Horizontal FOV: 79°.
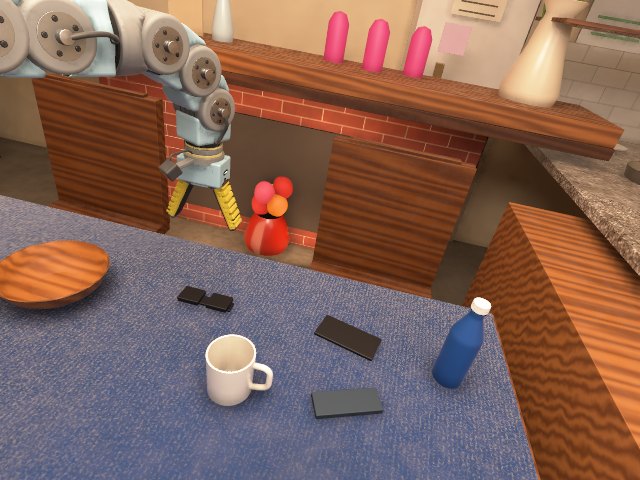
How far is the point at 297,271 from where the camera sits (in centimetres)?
106.2

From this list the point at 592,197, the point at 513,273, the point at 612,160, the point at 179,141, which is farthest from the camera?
the point at 179,141

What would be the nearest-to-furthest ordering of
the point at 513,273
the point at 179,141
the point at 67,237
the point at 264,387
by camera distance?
the point at 264,387 < the point at 67,237 < the point at 513,273 < the point at 179,141

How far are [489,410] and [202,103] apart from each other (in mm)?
775

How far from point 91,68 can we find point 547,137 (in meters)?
1.69

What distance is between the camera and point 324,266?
5.059ft

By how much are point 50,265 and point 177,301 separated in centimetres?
31.5

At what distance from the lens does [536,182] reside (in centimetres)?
261.2

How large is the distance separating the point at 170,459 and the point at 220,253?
563mm

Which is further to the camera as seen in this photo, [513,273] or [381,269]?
[381,269]

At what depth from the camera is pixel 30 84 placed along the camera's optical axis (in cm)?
296.0

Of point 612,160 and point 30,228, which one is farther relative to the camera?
point 612,160

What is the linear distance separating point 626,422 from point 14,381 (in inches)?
41.79

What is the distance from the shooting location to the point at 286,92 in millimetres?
1720

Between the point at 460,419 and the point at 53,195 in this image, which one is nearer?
the point at 460,419

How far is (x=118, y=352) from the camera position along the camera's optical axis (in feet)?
2.48

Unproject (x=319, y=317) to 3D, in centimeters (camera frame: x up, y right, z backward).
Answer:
(-18.4, -0.1, -92.4)

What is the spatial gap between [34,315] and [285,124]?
1.54 m

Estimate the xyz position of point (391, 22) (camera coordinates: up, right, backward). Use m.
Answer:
(1.290, 0.424, -2.309)

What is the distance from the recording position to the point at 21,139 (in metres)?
3.23

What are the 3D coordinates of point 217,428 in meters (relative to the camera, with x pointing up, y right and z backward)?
(-0.319, -0.174, -0.659)

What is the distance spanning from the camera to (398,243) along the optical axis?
1.46m

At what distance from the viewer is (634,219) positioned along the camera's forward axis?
1.27 metres
